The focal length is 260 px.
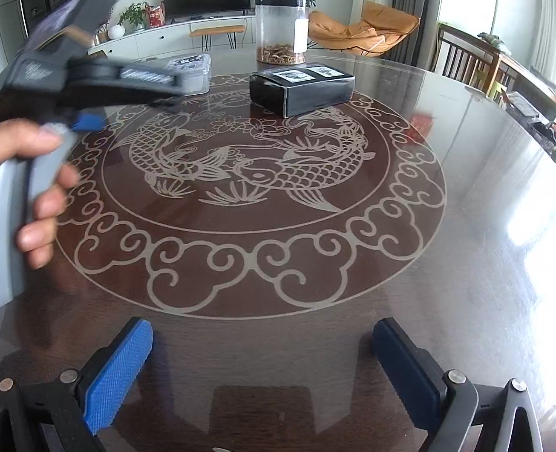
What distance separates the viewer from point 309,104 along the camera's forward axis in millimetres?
212

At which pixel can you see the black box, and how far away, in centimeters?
(301, 88), 19.6 centimeters

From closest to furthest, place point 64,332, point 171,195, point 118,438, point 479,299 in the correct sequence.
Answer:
point 118,438, point 64,332, point 479,299, point 171,195

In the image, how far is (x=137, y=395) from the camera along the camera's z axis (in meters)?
0.074

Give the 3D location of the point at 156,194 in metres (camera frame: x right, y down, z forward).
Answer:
(-0.072, -0.020, 0.144)

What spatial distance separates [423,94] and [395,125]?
0.544 feet

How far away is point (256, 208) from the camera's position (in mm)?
138

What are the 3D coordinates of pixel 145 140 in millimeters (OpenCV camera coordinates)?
(-105, -71, 185)

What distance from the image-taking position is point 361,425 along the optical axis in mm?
72

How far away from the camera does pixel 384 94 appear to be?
0.274 metres

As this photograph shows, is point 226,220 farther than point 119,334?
Yes

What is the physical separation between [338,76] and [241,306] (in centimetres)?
21.6

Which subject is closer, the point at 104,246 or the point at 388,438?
the point at 388,438

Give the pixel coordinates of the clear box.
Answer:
(192, 73)

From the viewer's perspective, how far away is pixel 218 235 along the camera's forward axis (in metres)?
0.126

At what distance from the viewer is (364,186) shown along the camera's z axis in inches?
6.12

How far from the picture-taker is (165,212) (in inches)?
5.30

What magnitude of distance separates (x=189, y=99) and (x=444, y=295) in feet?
0.876

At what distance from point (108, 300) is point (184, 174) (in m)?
0.090
